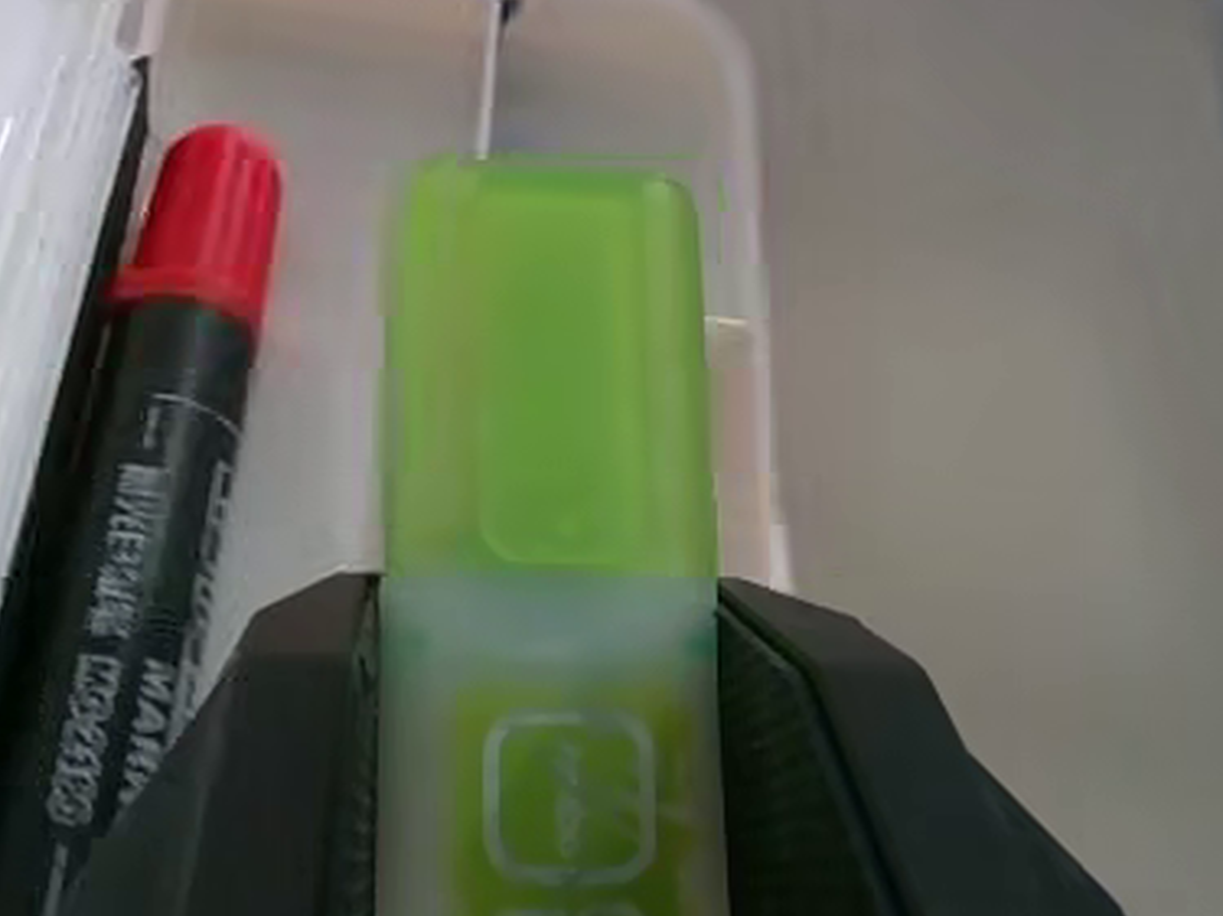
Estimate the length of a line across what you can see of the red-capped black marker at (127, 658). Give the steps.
Physical size ≈ 1.7 cm
Edge pixels: (40, 638), (192, 674)
Size in pixels = √((192 - 40)² + (674 - 638)²) = 156 px
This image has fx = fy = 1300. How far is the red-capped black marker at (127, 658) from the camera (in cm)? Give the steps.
Distance from the camera = focal length × physical size / size in pixels = 1300 × 1.7 / 156 = 14.2 cm
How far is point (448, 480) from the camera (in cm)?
9.9
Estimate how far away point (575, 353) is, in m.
0.102
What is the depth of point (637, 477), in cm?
9.7
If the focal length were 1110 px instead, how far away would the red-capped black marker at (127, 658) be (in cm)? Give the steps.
Distance from the camera = focal length × physical size / size in pixels = 1110 × 1.7 / 156 = 12.1 cm
